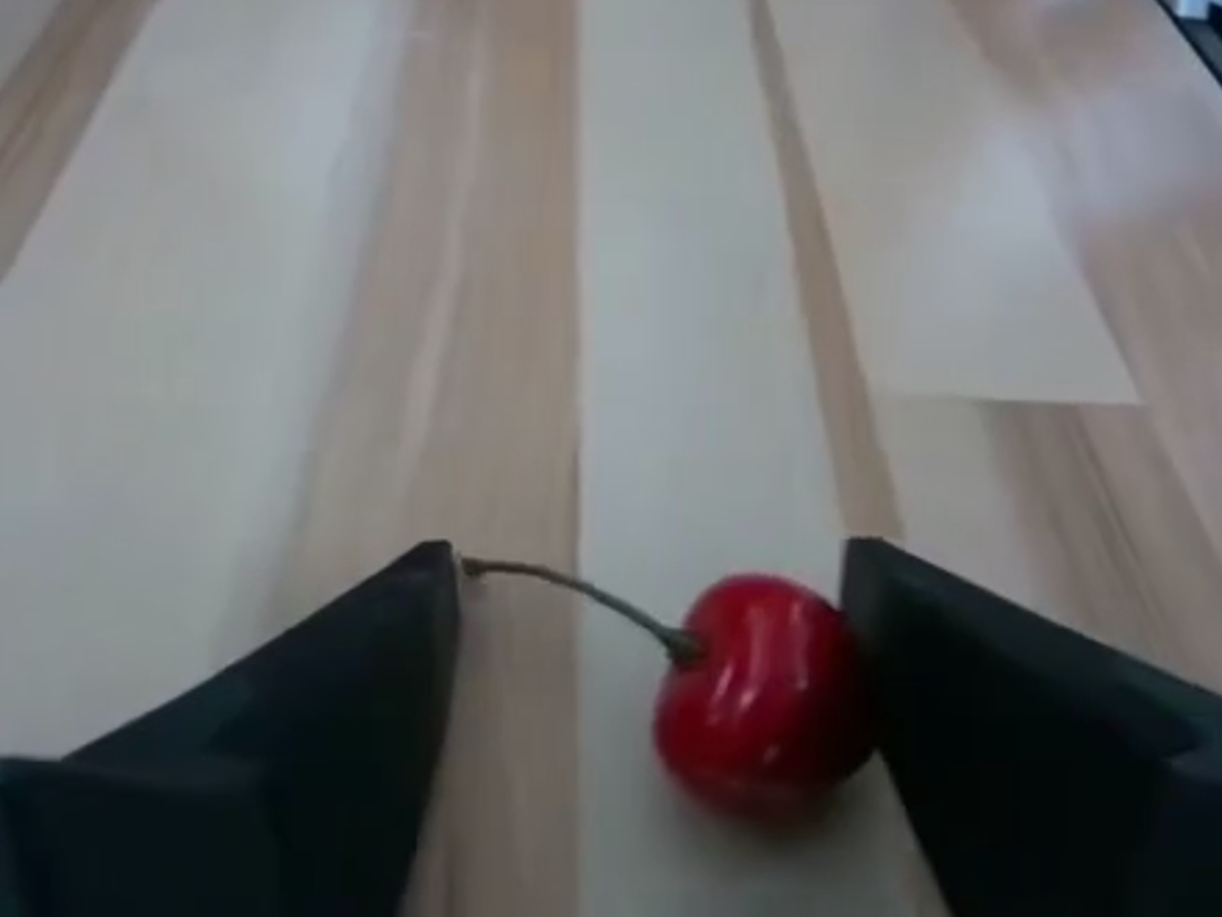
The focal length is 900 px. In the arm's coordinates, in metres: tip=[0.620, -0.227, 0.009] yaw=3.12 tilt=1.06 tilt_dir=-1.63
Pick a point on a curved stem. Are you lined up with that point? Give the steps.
Curved stem: at (676, 640)
Going straight down, the gripper lands at: (638, 592)
Offset right in the picture ≈ 0.001 m
Offset up in the picture ≈ -0.012 m
Picture right, in the arm's axes = (cos(yaw), sin(yaw)) = (cos(3.12), sin(3.12)) = (-1.000, 0.022)
Picture up, in the arm's axes = (-sin(yaw), cos(yaw)) = (-0.022, -1.000)
Move = offset right × picture right + offset up × picture up = 0.001 × (-1.000, 0.022) + (-0.012) × (-0.022, -1.000) = (-0.001, 0.012) m
Target = tip + move = (0.620, -0.227) + (-0.001, 0.012) = (0.619, -0.215) m
Length of the move = √((-0.001)² + 0.012²) = 0.012 m
Lined up (within 0.02 m)? 0.012 < 0.02, so yes
